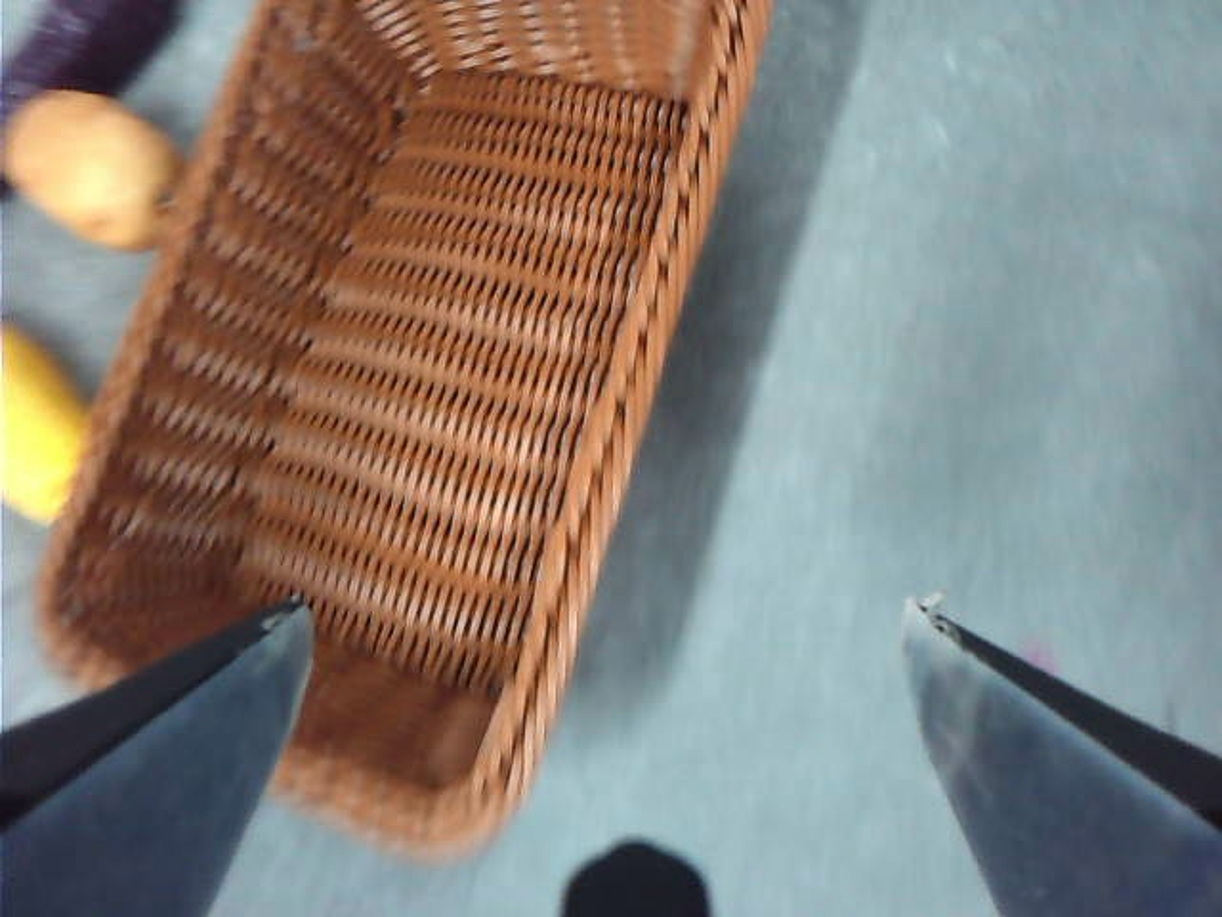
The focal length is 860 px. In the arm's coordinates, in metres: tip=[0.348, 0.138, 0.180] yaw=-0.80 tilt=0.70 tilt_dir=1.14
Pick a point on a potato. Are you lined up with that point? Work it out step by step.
Potato: pixel (83, 157)
Where the gripper would land if lowered straight down: (764, 662)
Error right in the image ≈ -0.251 m
Error up in the image ≈ 0.189 m
Image right, in the arm's axes = (cos(yaw), sin(yaw)) = (cos(-0.80), sin(-0.80)) = (0.697, -0.717)
Image up, in the arm's axes = (-sin(yaw), cos(yaw)) = (0.717, 0.697)
Move = error right · image right + error up · image up = -0.251 · (0.697, -0.717) + 0.189 · (0.717, 0.697) = (-0.039, 0.312) m
New position = tip + move = (0.348, 0.138) + (-0.039, 0.312) = (0.309, 0.450) m
Distance to move = √((-0.039)² + 0.312²) = 0.314 m
Lined up (within 0.02 m)? 0.314 ≥ 0.02, so no
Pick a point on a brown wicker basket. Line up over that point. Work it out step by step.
Brown wicker basket: pixel (371, 409)
Where the gripper would land if lowered straight down: (764, 662)
Error right in the image ≈ -0.143 m
Error up in the image ≈ 0.091 m
Image right, in the arm's axes = (cos(yaw), sin(yaw)) = (cos(-0.80), sin(-0.80)) = (0.697, -0.717)
Image up, in the arm's axes = (-sin(yaw), cos(yaw)) = (0.717, 0.697)
Move = error right · image right + error up · image up = -0.143 · (0.697, -0.717) + 0.091 · (0.717, 0.697) = (-0.034, 0.166) m
New position = tip + move = (0.348, 0.138) + (-0.034, 0.166) = (0.314, 0.304) m
Distance to move = √((-0.034)² + 0.166²) = 0.169 m
Already lined up (within 0.02 m)? 0.169 ≥ 0.02, so no
